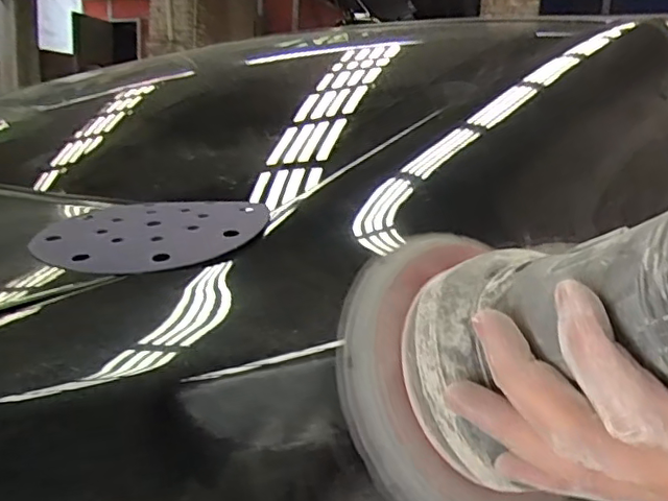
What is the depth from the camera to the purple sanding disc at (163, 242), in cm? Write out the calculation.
Opposite edges: (27, 245), (264, 230)
Real size parallel to the image plane ≈ 15.0 cm
Size in the image = √((264 − 27)² + (245 − 230)²) = 237 px
Focal length ≈ 610 px
Distance = focal length × real size / size in the image = 610 × 15.0 / 237 = 38.6 cm
